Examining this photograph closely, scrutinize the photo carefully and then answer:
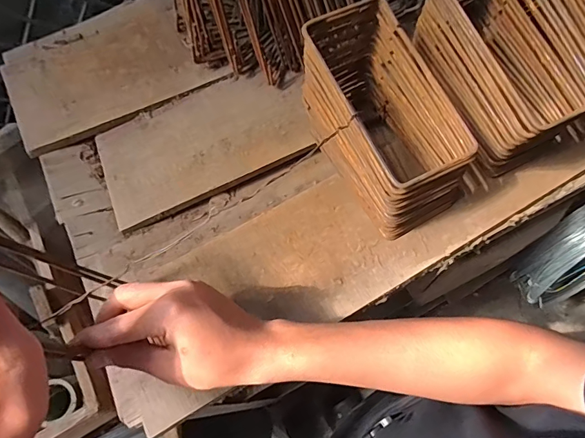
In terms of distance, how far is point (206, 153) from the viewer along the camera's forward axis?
1.860 feet

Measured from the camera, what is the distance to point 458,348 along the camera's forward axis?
12.82 inches

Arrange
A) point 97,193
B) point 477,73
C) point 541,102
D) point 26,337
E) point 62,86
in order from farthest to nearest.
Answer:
point 62,86 > point 97,193 > point 541,102 > point 477,73 > point 26,337

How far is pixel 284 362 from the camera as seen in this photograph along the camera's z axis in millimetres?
335

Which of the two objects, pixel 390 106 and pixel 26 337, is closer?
pixel 26 337

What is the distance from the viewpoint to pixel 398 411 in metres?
0.449

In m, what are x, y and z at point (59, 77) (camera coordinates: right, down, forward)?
(-0.330, -0.203, 0.640)

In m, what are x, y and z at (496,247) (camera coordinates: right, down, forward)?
(0.322, 0.045, 0.614)

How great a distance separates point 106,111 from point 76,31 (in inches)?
6.98

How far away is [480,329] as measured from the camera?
12.99 inches

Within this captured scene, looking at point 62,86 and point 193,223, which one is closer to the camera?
point 193,223

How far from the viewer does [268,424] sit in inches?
38.70

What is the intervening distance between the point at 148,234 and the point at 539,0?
52.8 centimetres

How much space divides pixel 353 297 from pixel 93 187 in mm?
375

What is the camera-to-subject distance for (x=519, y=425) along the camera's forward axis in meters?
0.312

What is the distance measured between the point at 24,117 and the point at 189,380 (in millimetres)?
485

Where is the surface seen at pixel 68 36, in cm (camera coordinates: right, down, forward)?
(-34.2, -28.4, 69.2)

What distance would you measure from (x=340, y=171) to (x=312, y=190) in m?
0.042

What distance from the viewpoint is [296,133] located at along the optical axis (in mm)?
554

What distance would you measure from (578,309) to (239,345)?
4.783 ft

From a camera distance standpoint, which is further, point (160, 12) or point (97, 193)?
point (160, 12)

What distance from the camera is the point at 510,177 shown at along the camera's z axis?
48.4cm

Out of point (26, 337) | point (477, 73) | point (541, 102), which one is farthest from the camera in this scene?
point (541, 102)
